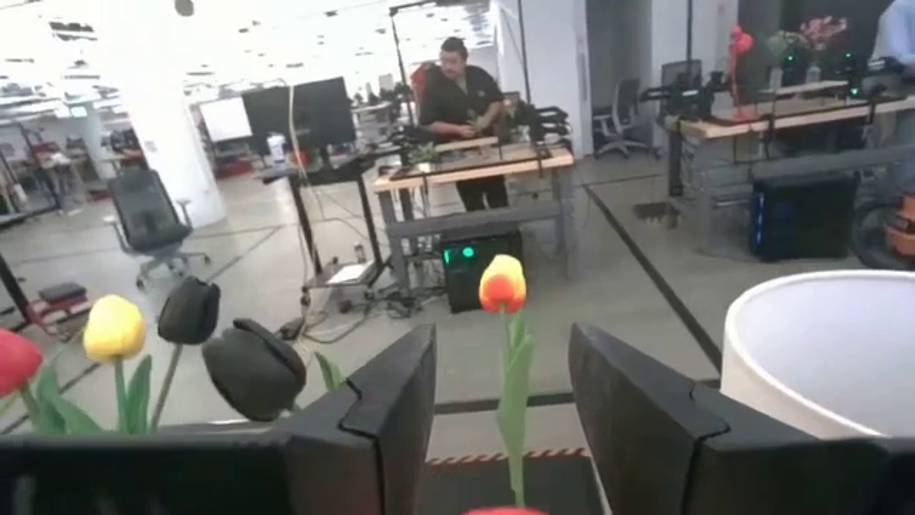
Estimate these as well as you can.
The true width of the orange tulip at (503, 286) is 31 mm.
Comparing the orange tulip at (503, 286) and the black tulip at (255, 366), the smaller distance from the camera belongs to the black tulip.
